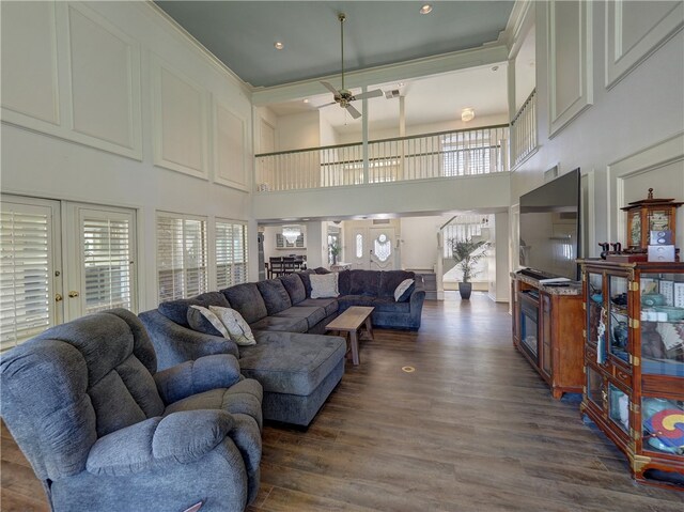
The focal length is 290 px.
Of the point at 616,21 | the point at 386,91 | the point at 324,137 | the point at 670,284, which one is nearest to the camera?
the point at 670,284

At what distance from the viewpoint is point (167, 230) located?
457 centimetres

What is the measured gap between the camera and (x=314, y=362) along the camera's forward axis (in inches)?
96.3

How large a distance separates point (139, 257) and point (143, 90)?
2.33 meters

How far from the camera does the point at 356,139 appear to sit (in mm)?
10562

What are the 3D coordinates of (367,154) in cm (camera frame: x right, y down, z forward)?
(52, -209, 608)

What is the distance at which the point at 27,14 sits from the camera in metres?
2.84

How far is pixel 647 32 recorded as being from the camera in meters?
1.94

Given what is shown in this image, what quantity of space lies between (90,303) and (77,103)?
226 centimetres

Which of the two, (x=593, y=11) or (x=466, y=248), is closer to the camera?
(x=593, y=11)

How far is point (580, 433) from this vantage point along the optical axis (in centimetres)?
224

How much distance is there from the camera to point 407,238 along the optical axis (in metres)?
10.8

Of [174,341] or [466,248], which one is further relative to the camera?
[466,248]

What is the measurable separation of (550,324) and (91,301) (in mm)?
4922

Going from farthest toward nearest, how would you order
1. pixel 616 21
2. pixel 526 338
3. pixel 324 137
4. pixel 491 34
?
pixel 324 137, pixel 491 34, pixel 526 338, pixel 616 21

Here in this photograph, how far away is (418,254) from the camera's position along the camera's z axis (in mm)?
10719

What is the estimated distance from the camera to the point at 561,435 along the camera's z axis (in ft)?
7.25

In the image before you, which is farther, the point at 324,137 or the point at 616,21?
the point at 324,137

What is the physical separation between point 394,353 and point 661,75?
3.49 meters

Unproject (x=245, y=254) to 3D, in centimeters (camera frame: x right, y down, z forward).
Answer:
(-215, -2, 654)

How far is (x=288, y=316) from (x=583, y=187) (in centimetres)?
368

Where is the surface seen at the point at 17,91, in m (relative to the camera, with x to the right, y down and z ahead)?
(-3.04, -1.54, 2.76)

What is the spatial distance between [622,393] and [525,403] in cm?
80
